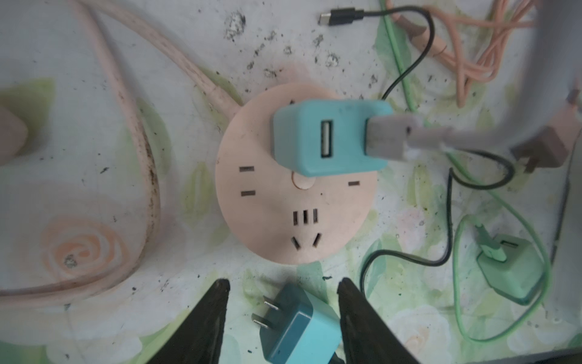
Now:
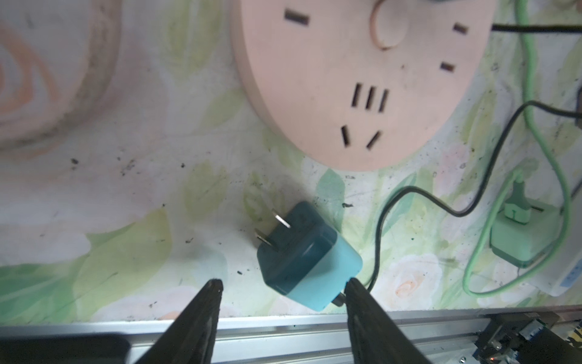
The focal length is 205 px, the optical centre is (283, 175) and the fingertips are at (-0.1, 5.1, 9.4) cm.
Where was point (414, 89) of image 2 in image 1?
[334, 203]
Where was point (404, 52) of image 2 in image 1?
[319, 186]
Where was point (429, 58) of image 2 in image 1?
[338, 183]
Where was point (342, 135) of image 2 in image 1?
[293, 243]
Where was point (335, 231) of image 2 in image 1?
[311, 307]
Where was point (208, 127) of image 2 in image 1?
[212, 247]
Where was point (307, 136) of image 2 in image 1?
[270, 250]
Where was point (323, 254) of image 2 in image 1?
[304, 327]
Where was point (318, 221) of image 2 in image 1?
[296, 301]
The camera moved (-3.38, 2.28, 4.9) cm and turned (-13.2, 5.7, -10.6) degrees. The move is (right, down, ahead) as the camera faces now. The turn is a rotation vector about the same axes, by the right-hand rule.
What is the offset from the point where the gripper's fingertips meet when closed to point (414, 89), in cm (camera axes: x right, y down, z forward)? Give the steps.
In image 1: (334, 203)
Lens distortion: small
With the camera's turn undone = (334, 203) rotated by (13.2, -5.7, 10.6) degrees = (311, 163)
Disparity in x = 311 − 414 = -103 px
Pixels from centre = 311 − 283 = 28 px
Depth = (focal length × move right − pixels from centre × move ahead) ÷ disparity = (205 × (-3.38) − 28 × 4.9) ÷ (-103) = (-692.9 − 137.2) ÷ (-103) = -830.1 ÷ (-103) = 8.1 cm
Right of the camera ≈ 5.2 cm
Down from the camera ≈ -3.1 cm
From the fingertips = (right, down, depth) − fingertips = (5.2, -3.1, 8.1) − (-0.1, 5.1, 9.4) = (5.3, -8.2, -1.3) cm
Between the fingers? no
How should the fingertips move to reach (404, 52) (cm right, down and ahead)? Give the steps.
In image 1: (319, 186)
Lens distortion: small
With the camera's turn undone = (319, 186) rotated by (13.2, -5.7, 10.6) degrees = (300, 143)
Disparity in x = 300 − 404 = -104 px
Pixels from centre = 300 − 283 = 17 px
Depth = (focal length × move right − pixels from centre × move ahead) ÷ disparity = (205 × (-3.38) − 17 × 4.9) ÷ (-104) = (-692.9 − 83.3) ÷ (-104) = -776.2 ÷ (-104) = 7.5 cm
Right of the camera ≈ 4.4 cm
Down from the camera ≈ -4.2 cm
From the fingertips = (right, down, depth) − fingertips = (4.4, -4.2, 7.5) − (-0.1, 5.1, 9.4) = (4.5, -9.3, -1.9) cm
Between the fingers? no
